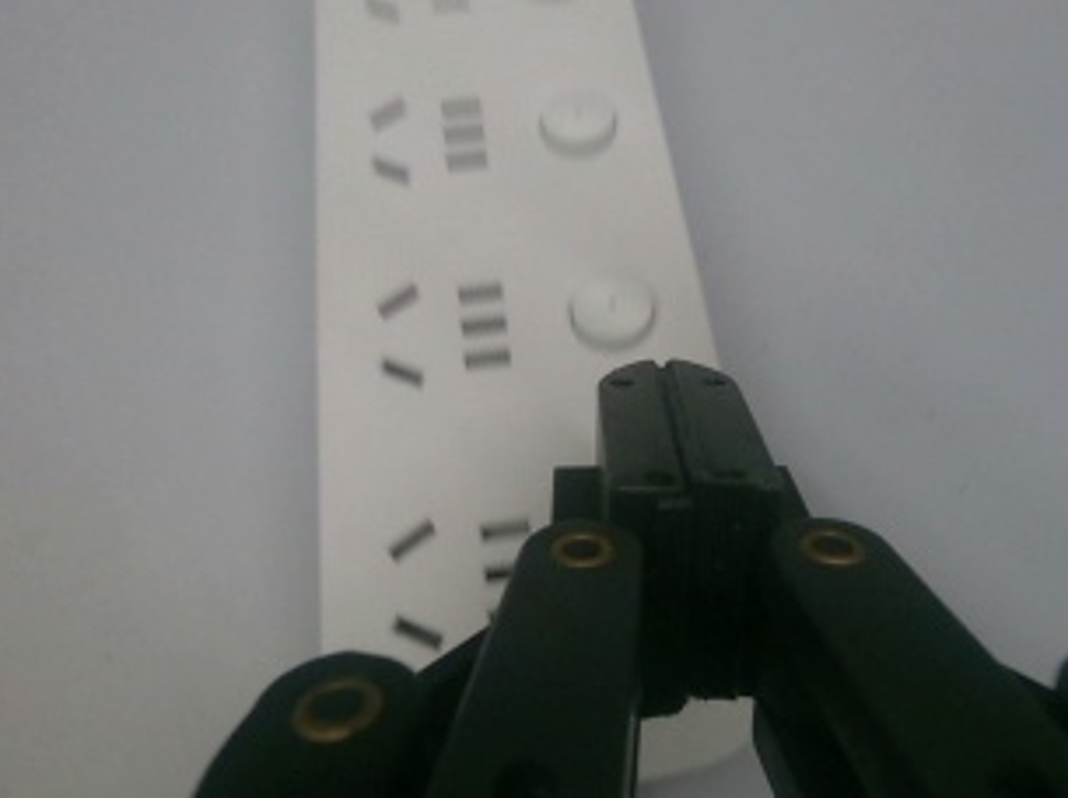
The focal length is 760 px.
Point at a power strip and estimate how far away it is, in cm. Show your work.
Location: (512, 281)
Endpoints: (319, 311), (700, 308)
Apparent size = √((700 − 319)² + (311 − 308)²) = 381 px
Real size ≈ 6.5 cm
Depth = focal length × real size ÷ apparent size = 760 × 6.5 ÷ 381 = 13.0 cm
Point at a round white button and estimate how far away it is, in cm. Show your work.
Location: (611, 302)
Endpoints: (572, 315), (653, 315)
Apparent size = 653 − 572 = 81 px
Real size ≈ 1.4 cm
Depth = focal length × real size ÷ apparent size = 760 × 1.4 ÷ 81 = 13.1 cm
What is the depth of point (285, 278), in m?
0.168
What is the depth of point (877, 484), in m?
0.152
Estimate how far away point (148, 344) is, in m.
0.161
